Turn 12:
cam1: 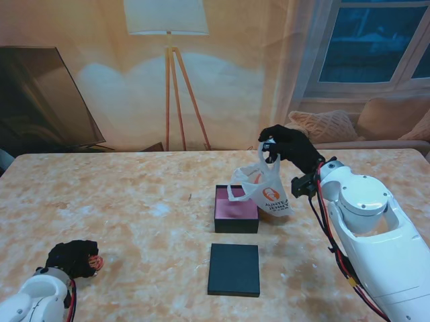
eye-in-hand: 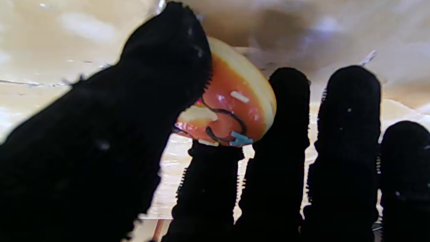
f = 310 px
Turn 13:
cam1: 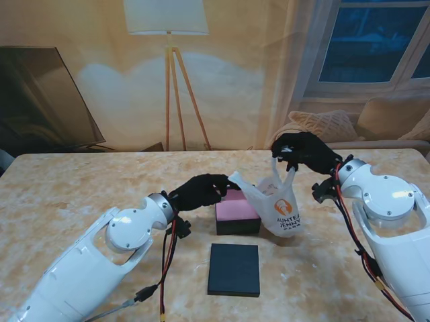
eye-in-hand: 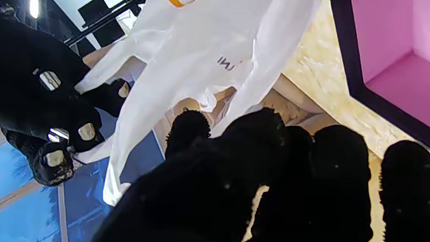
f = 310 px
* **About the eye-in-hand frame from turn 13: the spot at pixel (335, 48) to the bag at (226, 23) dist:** 246 mm
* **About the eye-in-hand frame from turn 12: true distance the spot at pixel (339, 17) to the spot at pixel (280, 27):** 19 mm
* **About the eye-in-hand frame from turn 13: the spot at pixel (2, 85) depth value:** 248 mm
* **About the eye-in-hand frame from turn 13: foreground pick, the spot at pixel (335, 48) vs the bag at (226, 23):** The bag at (226, 23)
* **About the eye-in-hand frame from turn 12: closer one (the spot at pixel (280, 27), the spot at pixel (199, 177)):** The spot at pixel (280, 27)
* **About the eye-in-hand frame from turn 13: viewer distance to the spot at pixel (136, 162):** 642 mm
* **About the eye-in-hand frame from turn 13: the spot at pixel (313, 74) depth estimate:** 534 mm
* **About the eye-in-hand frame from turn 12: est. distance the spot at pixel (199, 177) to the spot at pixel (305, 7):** 74 mm
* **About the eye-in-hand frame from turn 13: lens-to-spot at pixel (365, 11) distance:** 241 mm
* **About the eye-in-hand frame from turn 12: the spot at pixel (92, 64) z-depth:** 131 mm
